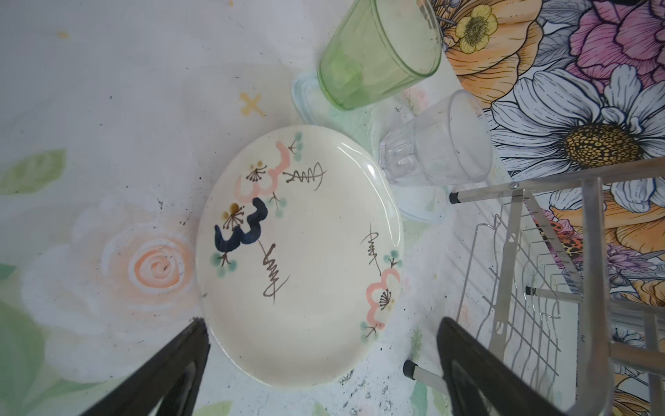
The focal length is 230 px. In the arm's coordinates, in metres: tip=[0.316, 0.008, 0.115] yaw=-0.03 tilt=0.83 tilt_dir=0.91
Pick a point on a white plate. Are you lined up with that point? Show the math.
White plate: pixel (296, 324)
Spot straight below the gripper: (250, 293)
Gap right in the image ≈ 0.043 m
Gap up in the image ≈ -0.030 m
Image right, in the arm's axes = (cos(yaw), sin(yaw)) = (cos(-0.03), sin(-0.03)) = (1.000, -0.030)
Image up, in the arm's axes = (-sin(yaw), cos(yaw)) = (0.030, 1.000)
Move = gap right × image right + gap up × image up = 0.043 × (1.000, -0.030) + (-0.030) × (0.030, 1.000) = (0.042, -0.031) m
New position = tip + move = (0.316, 0.008) + (0.042, -0.031) = (0.358, -0.023) m
Length of the move = √(0.042² + (-0.031)²) = 0.052 m
Lined up (within 0.02 m)? 0.052 ≥ 0.02, so no
